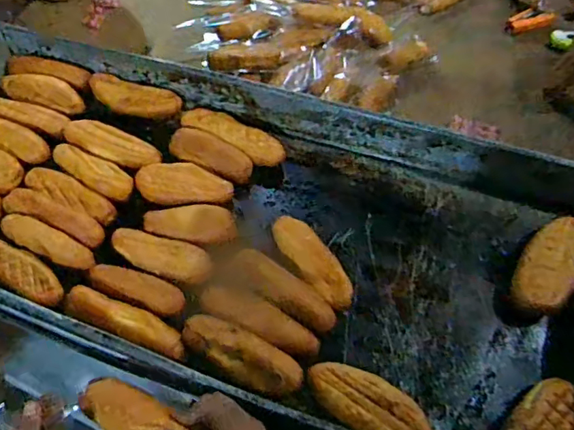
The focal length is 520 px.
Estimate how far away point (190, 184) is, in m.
0.632
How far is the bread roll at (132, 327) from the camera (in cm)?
54.3
